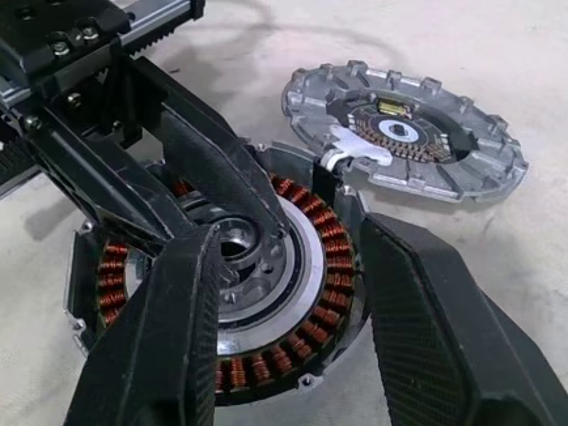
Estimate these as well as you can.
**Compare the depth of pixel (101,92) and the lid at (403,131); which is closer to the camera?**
Pixel (101,92) is closer to the camera.

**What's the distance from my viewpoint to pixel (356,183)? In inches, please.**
The camera is 6.4 in from pixel (356,183).

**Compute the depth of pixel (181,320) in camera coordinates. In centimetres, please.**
I'd estimate 6.6 cm.

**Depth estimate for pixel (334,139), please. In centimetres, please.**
I'd estimate 15.3 cm.

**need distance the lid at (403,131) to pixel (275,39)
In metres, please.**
Around 0.090 m, point to point.

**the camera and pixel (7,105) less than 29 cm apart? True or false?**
True

